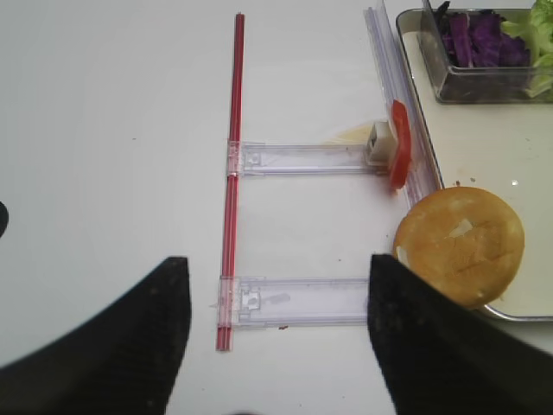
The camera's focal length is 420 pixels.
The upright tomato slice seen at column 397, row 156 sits 35.0 cm from the camera.
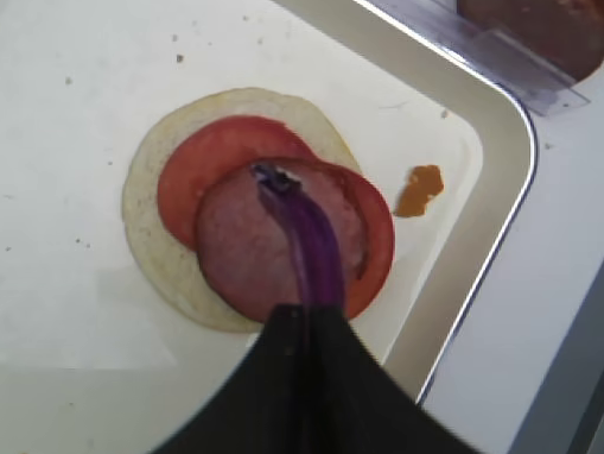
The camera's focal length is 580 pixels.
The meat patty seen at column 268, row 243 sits 20.2 cm from the camera.
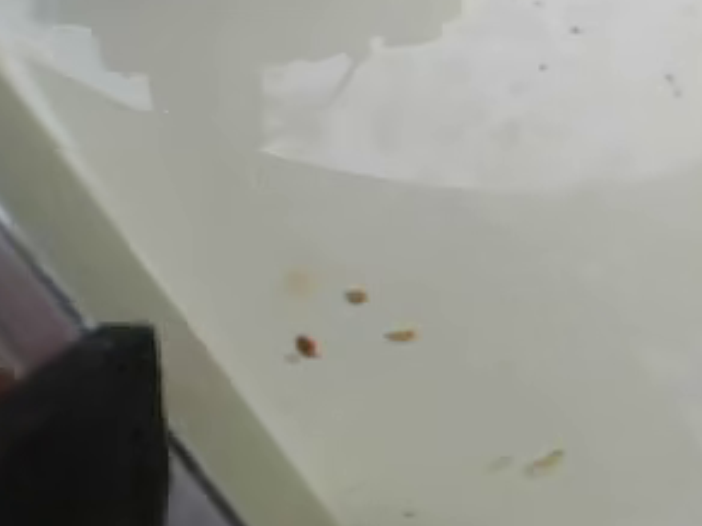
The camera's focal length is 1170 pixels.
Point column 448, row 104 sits 24.4 cm from the camera.
